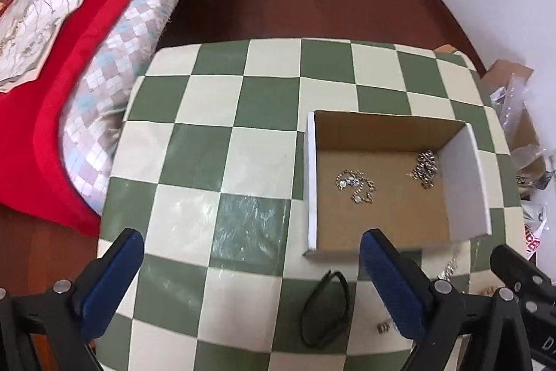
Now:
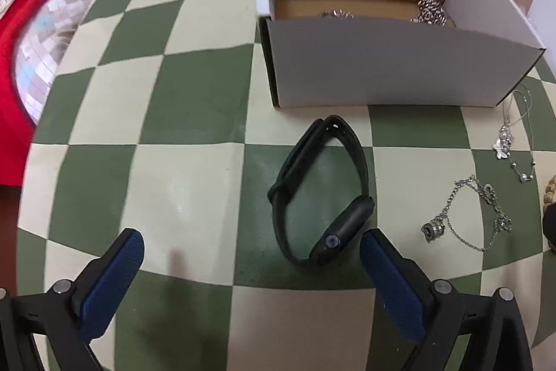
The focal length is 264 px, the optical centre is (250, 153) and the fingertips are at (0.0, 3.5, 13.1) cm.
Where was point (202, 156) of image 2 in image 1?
[253, 280]
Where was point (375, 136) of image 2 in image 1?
[360, 275]
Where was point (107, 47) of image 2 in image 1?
[164, 163]
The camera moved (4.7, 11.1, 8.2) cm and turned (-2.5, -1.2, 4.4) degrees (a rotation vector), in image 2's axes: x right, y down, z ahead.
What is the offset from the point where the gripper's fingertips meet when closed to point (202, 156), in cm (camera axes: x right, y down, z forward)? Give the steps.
Match in image 1: (253, 280)
Lens distortion: too large to triangulate
Estimated depth ~ 15.5 cm
Right of the camera = (x - centre x) * depth / focal length = (202 - 250) * 15.5 / 264 = -2.8 cm
Down from the camera = (y - centre y) * depth / focal length = (156 - 153) * 15.5 / 264 = 0.2 cm
Offset = (right, down, depth) - fingertips = (-2.8, 0.2, 15.5) - (0.0, 3.5, 13.1) = (-2.8, -3.3, 2.4) cm
Between the fingers? no
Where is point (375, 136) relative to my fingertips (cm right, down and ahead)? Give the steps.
Match in image 1: (360, 275)
Lens distortion: too large to triangulate
Estimated depth ~ 14.2 cm
Right of the camera ~ 7.4 cm
Down from the camera ~ -1.0 cm
Offset = (right, down, depth) - fingertips = (7.4, -1.0, 14.2) - (0.0, 3.5, 13.1) = (7.4, -4.5, 1.1) cm
Between the fingers? no
